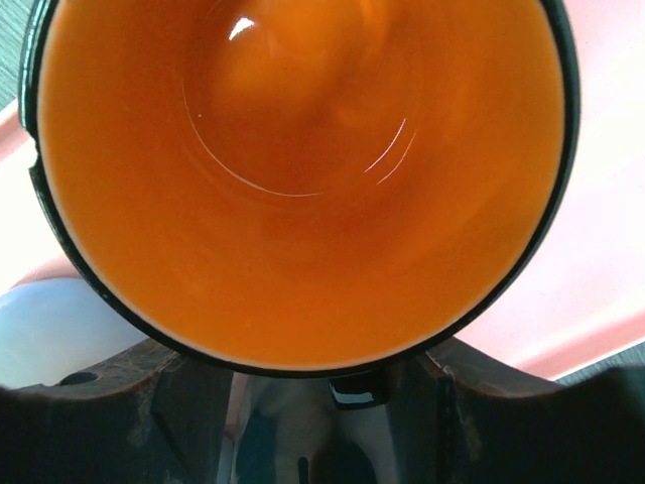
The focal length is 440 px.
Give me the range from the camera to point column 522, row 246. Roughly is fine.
79mm.

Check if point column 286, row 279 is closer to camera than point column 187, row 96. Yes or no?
Yes.

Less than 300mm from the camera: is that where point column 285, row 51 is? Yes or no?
Yes.

